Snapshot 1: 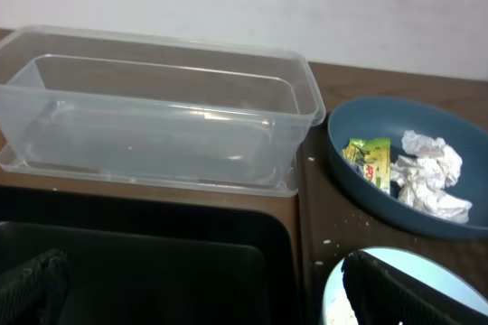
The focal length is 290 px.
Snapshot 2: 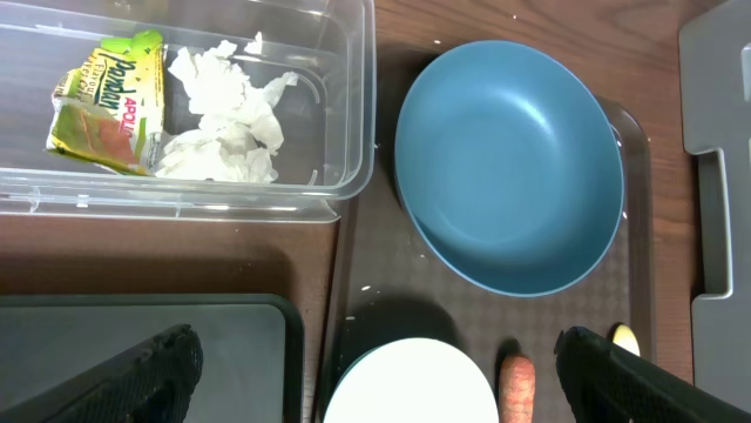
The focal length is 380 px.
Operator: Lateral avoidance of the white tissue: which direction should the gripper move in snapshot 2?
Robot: right
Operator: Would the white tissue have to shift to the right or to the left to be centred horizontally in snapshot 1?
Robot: left
